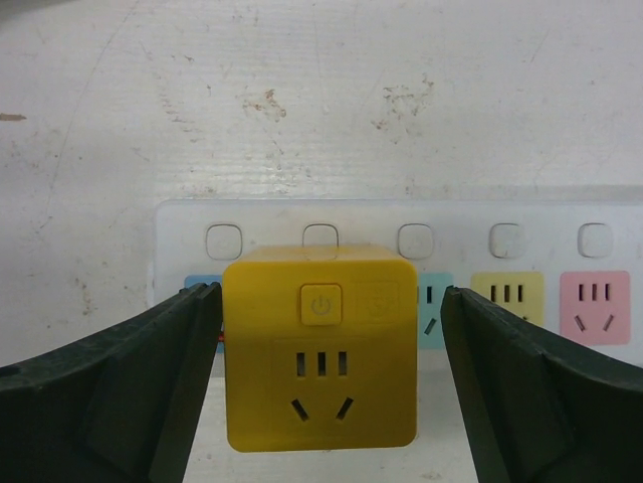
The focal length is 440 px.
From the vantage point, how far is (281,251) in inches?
6.56

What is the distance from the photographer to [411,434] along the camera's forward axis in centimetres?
13.2

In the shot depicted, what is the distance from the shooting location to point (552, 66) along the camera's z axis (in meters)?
0.22

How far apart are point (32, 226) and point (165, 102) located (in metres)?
0.09

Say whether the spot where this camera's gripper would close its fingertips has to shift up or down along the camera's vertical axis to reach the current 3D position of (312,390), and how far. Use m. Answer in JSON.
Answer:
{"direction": "down", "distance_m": 0.027}

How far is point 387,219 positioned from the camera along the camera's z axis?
0.19 meters

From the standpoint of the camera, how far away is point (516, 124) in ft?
0.73

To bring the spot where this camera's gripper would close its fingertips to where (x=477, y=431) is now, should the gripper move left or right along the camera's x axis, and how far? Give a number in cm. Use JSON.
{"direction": "right", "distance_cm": 3.9}

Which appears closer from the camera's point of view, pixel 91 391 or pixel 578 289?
pixel 91 391

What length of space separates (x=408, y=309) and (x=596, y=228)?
11.9cm

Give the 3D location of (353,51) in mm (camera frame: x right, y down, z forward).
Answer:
(16, -96, 219)

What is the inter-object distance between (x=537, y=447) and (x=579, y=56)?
0.22 metres

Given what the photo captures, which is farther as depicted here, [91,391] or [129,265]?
[129,265]

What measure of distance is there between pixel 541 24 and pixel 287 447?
0.23 meters

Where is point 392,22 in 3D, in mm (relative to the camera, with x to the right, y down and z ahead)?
(36, -111, 219)

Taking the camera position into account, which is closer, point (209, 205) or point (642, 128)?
point (209, 205)

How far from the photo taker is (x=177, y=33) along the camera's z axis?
0.713ft

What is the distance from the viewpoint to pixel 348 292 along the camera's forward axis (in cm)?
13.0

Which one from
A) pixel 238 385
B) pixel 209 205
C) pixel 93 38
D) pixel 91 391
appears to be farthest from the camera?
pixel 93 38

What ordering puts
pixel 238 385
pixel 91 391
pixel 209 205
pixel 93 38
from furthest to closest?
pixel 93 38
pixel 209 205
pixel 238 385
pixel 91 391

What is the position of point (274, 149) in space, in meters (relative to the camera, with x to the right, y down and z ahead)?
(-0.023, -0.046, 0.219)

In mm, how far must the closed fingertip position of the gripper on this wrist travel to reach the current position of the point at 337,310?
21

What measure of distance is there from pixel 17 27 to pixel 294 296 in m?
0.20

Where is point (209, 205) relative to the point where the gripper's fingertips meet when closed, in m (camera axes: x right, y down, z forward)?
(-0.051, -0.033, 0.041)

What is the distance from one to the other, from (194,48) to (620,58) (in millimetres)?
221

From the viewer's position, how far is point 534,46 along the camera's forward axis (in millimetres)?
221

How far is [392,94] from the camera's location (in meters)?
0.22
